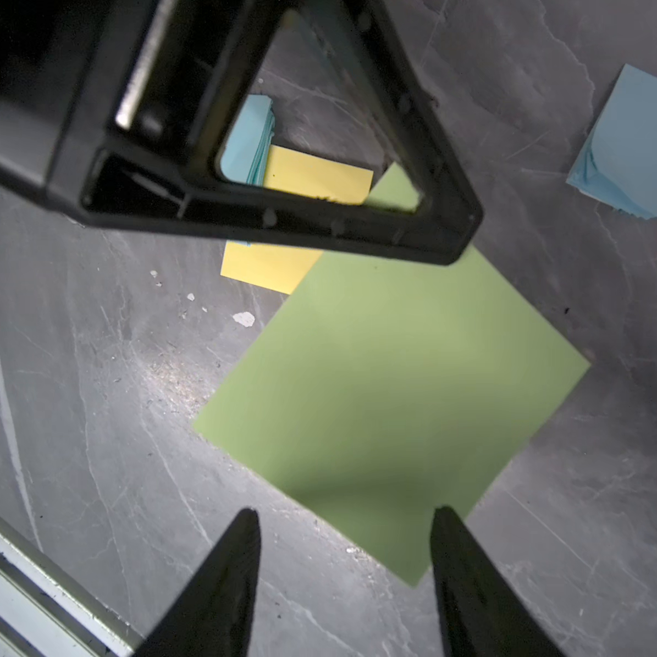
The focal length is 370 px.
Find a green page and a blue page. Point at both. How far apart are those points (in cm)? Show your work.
Green page: at (403, 374), depth ≈ 9.5 cm
Blue page: at (631, 158), depth ≈ 20.3 cm
Offset in the image plane ≈ 17.3 cm
Depth offset = 20.3 − 9.5 = 10.8 cm
Straight-line distance = √(offset in the image plane² + depth offset²) = √(17.3² + 10.8²) = 20.4 cm
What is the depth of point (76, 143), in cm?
5.5
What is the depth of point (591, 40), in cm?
21.6
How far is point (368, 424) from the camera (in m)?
0.096
